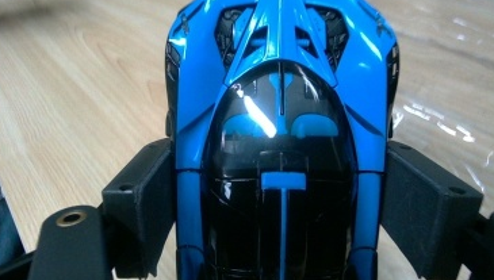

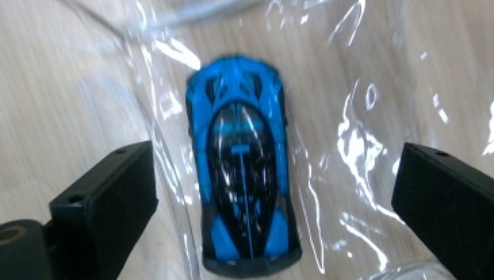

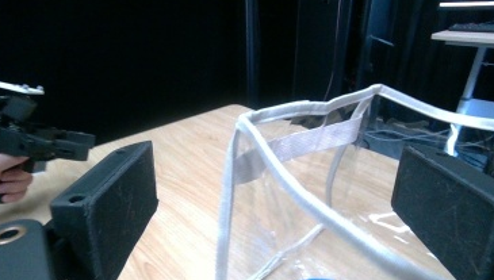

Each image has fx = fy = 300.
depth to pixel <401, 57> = 203.6 cm
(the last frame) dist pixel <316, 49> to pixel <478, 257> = 168.6 cm
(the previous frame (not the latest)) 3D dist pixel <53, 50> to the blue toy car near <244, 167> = 16.2 cm
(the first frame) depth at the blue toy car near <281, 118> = 7.4 cm
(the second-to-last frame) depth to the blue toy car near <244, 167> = 19.5 cm
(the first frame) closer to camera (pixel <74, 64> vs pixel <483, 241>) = pixel <483, 241>
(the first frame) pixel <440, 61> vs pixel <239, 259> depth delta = 18.4 cm
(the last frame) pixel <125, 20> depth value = 122.0 cm
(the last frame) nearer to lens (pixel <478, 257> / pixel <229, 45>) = pixel <478, 257>
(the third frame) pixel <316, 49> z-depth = 163.5 cm
